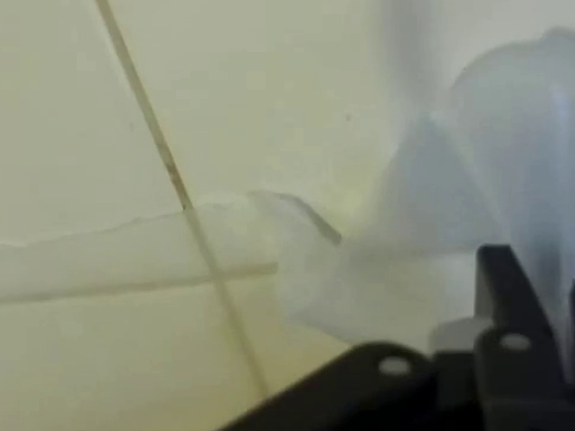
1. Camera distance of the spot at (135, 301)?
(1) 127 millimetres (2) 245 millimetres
(2) 245 millimetres
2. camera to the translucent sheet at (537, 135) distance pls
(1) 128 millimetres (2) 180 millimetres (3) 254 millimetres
(2) 180 millimetres
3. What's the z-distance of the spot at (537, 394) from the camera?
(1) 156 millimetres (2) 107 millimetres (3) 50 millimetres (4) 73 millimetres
(2) 107 millimetres
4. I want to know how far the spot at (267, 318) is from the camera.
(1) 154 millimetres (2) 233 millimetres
(2) 233 millimetres
